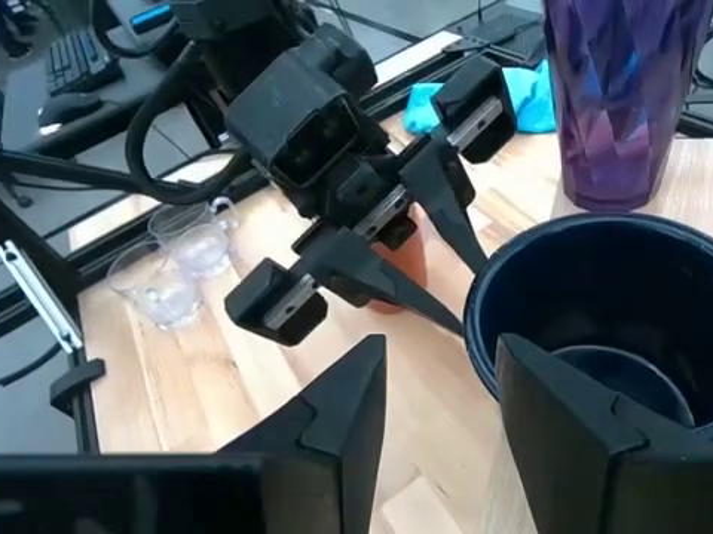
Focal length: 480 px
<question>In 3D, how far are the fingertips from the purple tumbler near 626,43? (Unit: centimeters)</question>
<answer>20.3 centimeters.</answer>
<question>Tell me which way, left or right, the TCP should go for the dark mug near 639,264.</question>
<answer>Right.</answer>
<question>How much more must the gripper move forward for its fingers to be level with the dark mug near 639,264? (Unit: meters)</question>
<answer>0.089 meters.</answer>
